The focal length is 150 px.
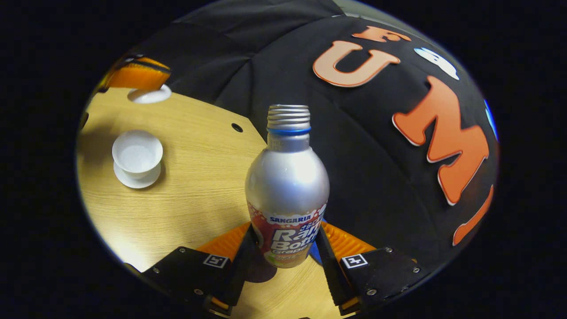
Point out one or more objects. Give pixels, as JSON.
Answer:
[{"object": "silver metal water bottle", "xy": [286, 186]}, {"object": "blue folded cloth", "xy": [315, 253]}]

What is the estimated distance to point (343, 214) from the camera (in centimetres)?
41.8

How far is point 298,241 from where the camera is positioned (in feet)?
0.338

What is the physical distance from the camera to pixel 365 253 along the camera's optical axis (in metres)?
0.070

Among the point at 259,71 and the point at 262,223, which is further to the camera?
the point at 259,71

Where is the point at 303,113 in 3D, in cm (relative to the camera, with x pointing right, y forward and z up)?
(1.4, 8.0, 4.0)

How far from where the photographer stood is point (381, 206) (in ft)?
1.102

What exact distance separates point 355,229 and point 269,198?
429 mm

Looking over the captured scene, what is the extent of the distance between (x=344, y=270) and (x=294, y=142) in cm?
9.2

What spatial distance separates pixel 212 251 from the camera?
3.27 inches

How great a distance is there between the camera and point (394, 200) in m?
0.311

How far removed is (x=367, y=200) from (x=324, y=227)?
32.3cm

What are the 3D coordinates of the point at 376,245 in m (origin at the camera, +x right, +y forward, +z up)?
(0.303, 0.332, -0.259)

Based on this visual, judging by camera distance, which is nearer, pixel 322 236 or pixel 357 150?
pixel 322 236

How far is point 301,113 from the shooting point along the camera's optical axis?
0.079 m

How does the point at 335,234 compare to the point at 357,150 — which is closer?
the point at 335,234

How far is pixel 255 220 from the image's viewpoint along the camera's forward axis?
0.334ft
